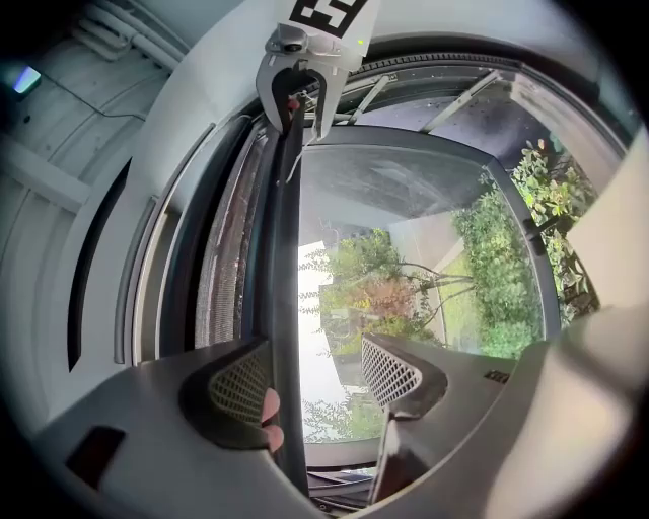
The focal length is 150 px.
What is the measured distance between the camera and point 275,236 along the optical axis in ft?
0.405

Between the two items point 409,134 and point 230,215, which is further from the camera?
point 409,134

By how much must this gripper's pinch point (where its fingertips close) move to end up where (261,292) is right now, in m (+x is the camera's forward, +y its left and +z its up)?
(0.002, 0.056, 0.028)

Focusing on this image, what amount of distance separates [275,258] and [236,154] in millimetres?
271

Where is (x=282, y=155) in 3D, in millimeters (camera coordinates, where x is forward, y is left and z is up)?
(157, 48, 122)

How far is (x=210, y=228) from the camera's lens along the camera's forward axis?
186 mm

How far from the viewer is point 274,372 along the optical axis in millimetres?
94

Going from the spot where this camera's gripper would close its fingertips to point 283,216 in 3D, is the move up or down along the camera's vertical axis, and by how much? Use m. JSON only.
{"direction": "up", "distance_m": 0.091}

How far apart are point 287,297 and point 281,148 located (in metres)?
0.175

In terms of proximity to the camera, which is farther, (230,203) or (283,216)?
(230,203)

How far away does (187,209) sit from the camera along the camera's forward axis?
0.573 feet

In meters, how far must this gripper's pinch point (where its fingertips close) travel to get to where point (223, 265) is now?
0.154

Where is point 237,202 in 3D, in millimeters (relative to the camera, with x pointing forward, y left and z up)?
(207, 129, 87)

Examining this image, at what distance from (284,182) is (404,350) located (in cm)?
16.5

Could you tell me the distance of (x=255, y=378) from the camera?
70 mm

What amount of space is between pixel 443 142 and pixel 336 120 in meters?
0.330

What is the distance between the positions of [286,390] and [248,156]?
0.348 m

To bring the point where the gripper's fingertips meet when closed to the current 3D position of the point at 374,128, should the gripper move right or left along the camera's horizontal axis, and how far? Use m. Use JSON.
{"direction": "right", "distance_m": 0.127}

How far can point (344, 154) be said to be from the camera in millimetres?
365

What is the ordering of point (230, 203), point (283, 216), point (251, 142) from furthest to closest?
point (251, 142) → point (230, 203) → point (283, 216)

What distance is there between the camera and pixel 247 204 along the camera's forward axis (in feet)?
0.728

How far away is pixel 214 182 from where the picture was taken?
0.201 m

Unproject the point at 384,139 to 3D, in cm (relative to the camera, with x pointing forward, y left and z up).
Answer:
(34.7, -17.1, 33.5)

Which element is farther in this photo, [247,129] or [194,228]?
[247,129]

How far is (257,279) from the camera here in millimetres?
115

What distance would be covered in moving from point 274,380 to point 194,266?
0.536ft

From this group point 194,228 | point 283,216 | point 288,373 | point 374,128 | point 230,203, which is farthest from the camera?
point 374,128
